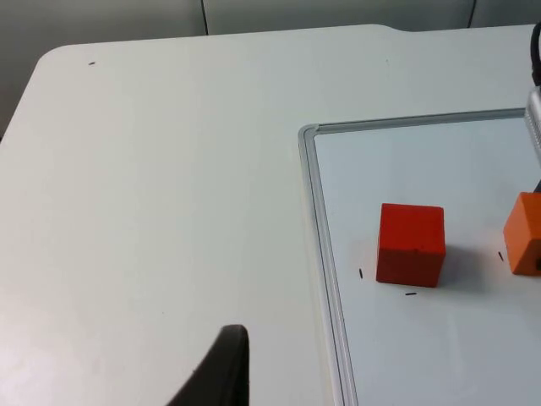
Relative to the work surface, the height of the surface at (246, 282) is 0 cm.
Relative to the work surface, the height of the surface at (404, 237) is 5 cm.
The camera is 38 cm above the work surface.
